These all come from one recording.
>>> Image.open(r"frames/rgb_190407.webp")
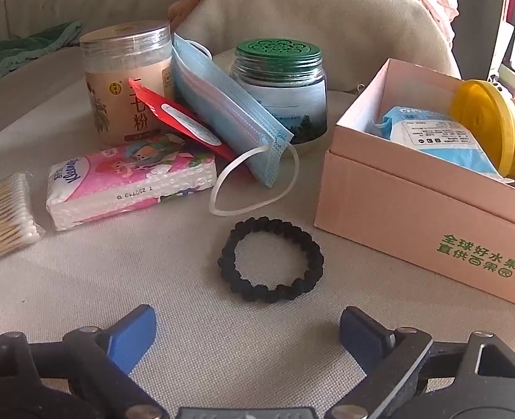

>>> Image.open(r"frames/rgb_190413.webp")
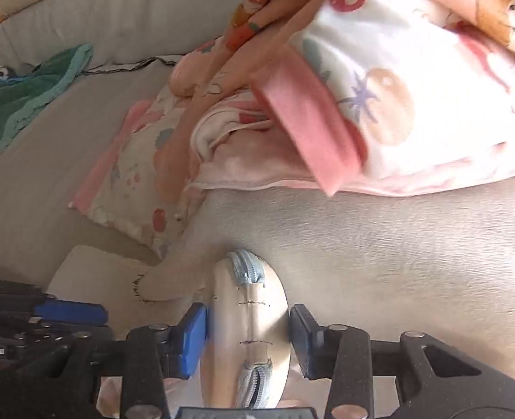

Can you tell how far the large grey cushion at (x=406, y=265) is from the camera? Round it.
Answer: Somewhere near 0.17 metres.
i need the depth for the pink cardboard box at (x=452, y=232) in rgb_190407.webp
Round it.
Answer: Around 0.16 metres.
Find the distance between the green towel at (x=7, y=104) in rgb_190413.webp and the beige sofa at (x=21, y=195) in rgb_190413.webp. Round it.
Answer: approx 0.36 metres
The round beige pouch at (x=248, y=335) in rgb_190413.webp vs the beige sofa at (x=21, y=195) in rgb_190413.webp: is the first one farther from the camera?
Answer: no
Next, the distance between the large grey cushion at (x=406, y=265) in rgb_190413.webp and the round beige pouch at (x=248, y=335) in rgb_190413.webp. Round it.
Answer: Estimated: 0.10 metres.
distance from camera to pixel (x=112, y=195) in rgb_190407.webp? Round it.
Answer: I'd estimate 0.20 metres.
